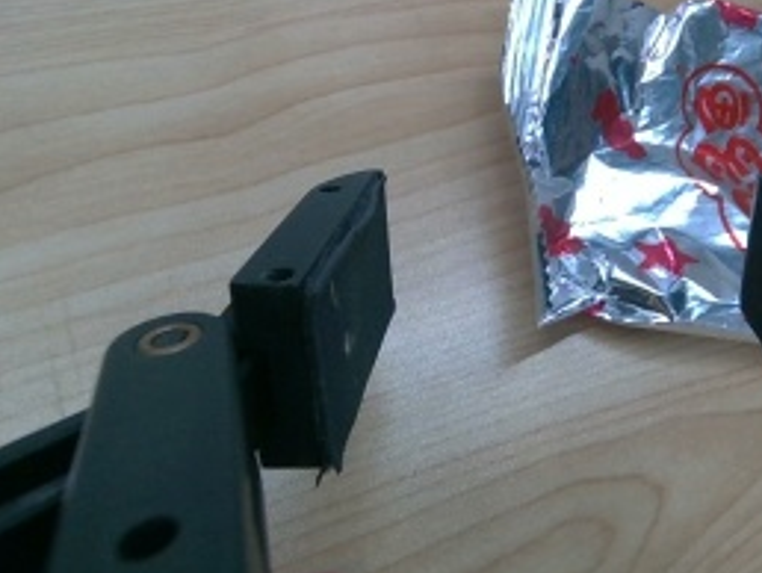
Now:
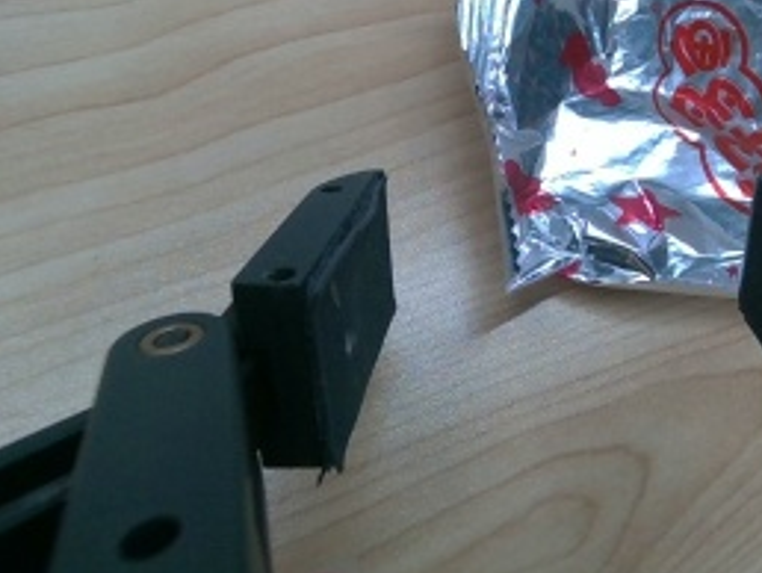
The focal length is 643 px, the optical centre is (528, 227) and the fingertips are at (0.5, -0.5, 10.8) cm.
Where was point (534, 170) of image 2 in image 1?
[565, 215]
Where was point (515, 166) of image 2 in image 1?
[548, 211]
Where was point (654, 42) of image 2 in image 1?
[677, 101]
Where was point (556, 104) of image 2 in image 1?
[587, 155]
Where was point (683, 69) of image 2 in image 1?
[704, 127]
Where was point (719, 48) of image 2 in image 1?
[738, 109]
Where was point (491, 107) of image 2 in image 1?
[529, 157]
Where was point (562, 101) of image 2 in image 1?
[592, 152]
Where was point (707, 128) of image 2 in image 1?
[725, 182]
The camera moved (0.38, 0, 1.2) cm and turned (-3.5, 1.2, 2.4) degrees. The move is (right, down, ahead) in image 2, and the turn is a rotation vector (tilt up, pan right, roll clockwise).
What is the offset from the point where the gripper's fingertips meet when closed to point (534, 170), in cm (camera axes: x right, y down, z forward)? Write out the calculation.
Same point in image 1: (565, 215)
Lens distortion: small
Without the rotation = (565, 215) rotated by (3.5, -1.2, -2.4) degrees = (550, 174)
Parallax in x = 550 − 534 = 16 px
Pixels from centre = 550 − 528 = 22 px
Depth = (focal length × move right − pixels from centre × move ahead) ÷ parallax = (643 × 0.38 − 22 × 1.2) ÷ 16 = (244.34 − 26.4) ÷ 16 = 217.94 ÷ 16 = 13.6 cm
Right of the camera = (x − centre x) × depth ÷ focal length = (534 − 528) × 13.6 ÷ 643 = 0.1 cm
Down from the camera = (y − centre y) × depth ÷ focal length = (170 − 227) × 13.6 ÷ 643 = -1.2 cm
Offset = (right, down, depth) − fingertips = (0.1, -1.2, 13.6) − (0.5, -0.5, 10.8) = (-0.4, -0.7, 2.8) cm
Would the fingertips close on that exact spot? no
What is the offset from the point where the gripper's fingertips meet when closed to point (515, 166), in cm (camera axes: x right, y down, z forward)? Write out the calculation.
Same point in image 1: (548, 211)
Lens distortion: small
Without the rotation = (548, 211) rotated by (3.5, -1.2, -2.4) degrees = (533, 171)
Parallax in x = 533 − 515 = 18 px
Pixels from centre = 533 − 528 = 5 px
Depth = (focal length × move right − pixels from centre × move ahead) ÷ parallax = (643 × 0.38 − 5 × 1.2) ÷ 18 = (244.34 − 6) ÷ 18 = 238.34 ÷ 18 = 13.2 cm
Right of the camera = (x − centre x) × depth ÷ focal length = (515 − 528) × 13.2 ÷ 643 = -0.3 cm
Down from the camera = (y − centre y) × depth ÷ focal length = (166 − 227) × 13.2 ÷ 643 = -1.3 cm
Offset = (right, down, depth) − fingertips = (-0.3, -1.3, 13.2) − (0.5, -0.5, 10.8) = (-0.8, -0.8, 2.4) cm
Would the fingertips close on that exact spot? no
